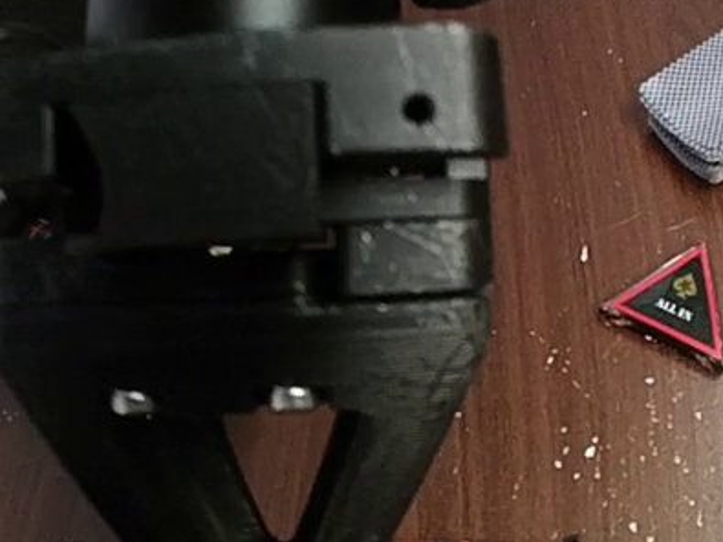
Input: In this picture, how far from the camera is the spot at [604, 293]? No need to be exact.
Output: 12 in
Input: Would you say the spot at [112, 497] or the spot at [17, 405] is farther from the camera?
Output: the spot at [17, 405]
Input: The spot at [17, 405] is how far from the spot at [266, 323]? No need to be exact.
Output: 15 in
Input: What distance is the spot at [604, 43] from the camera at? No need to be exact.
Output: 15 in
